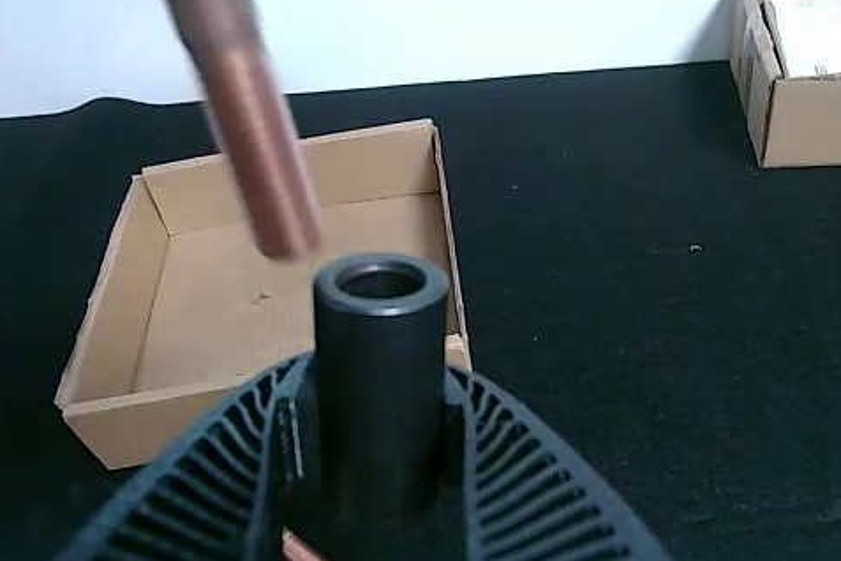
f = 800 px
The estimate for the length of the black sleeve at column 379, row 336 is 4.0 cm.
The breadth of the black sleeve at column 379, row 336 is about 1.8 cm.
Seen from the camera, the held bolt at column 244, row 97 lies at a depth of 9.2 cm.
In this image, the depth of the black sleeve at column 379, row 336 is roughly 10.9 cm.
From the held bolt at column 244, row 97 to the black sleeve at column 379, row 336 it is 3.8 cm.
